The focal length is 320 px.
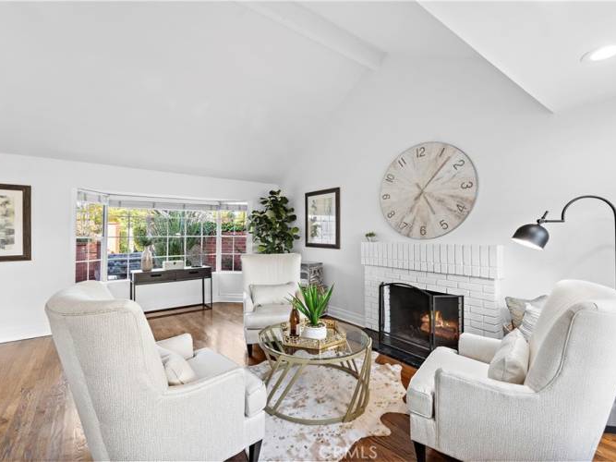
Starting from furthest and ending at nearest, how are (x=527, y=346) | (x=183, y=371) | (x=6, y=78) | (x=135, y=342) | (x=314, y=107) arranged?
(x=314, y=107) → (x=6, y=78) → (x=527, y=346) → (x=183, y=371) → (x=135, y=342)

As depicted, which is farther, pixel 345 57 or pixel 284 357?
pixel 345 57

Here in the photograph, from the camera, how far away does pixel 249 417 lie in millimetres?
1601

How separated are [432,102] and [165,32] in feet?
8.92

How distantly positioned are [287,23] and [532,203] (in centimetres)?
270

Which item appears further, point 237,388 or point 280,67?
point 280,67

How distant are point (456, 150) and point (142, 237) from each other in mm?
4588

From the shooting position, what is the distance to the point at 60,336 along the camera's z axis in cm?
128

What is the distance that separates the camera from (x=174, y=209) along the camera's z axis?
5203mm

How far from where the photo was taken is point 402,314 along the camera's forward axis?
3612mm

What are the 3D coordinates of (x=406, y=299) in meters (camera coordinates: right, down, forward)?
(1.11, 0.77, 3.58)

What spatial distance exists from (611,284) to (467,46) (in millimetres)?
2271

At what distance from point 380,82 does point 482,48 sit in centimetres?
244

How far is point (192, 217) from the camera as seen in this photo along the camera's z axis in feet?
17.8

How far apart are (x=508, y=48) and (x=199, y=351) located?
252cm

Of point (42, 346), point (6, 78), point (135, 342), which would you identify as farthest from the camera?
point (42, 346)

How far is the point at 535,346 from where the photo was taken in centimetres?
175

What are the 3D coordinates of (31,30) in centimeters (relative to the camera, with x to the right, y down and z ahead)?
(-227, -165, 255)

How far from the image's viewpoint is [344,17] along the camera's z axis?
9.74 ft

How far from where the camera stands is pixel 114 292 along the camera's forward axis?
469 centimetres

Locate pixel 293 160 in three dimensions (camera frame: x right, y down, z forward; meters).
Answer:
(-0.25, -1.17, 5.23)

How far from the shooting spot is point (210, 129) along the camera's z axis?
4151 mm

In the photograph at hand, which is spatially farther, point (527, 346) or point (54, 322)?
point (527, 346)
